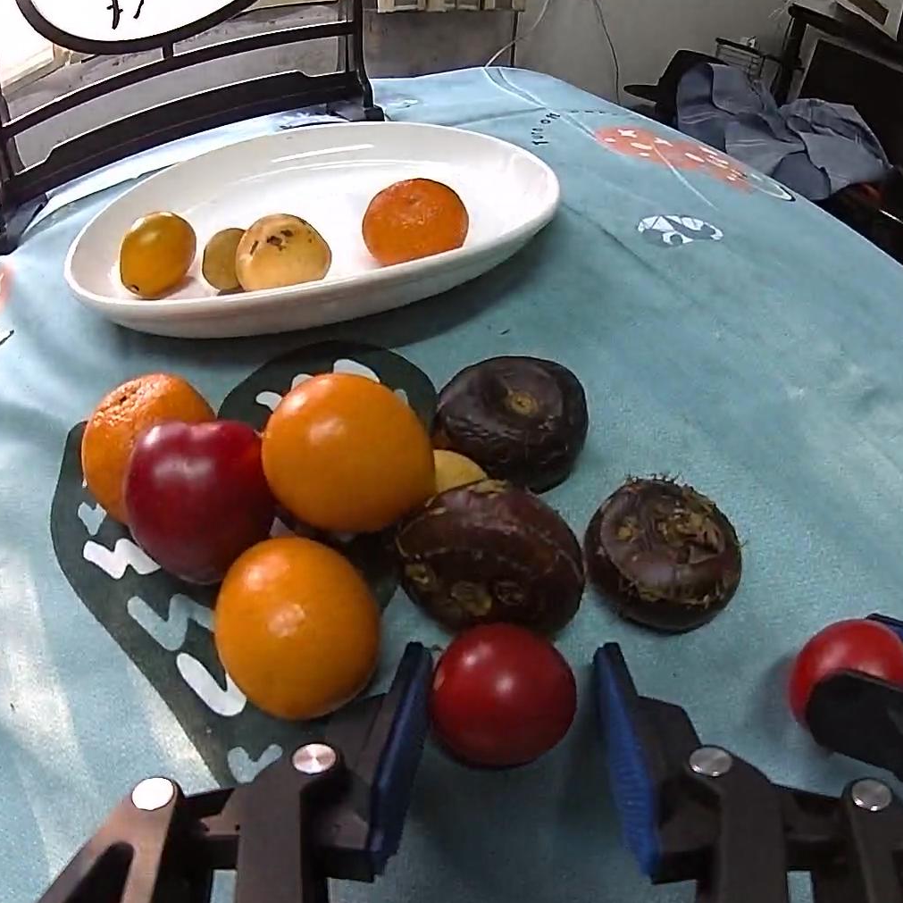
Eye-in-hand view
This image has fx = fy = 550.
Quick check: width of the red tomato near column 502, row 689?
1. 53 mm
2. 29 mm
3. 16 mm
2
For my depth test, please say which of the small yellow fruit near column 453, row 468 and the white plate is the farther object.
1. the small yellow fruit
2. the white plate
2
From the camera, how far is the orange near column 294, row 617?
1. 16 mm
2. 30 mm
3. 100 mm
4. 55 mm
3
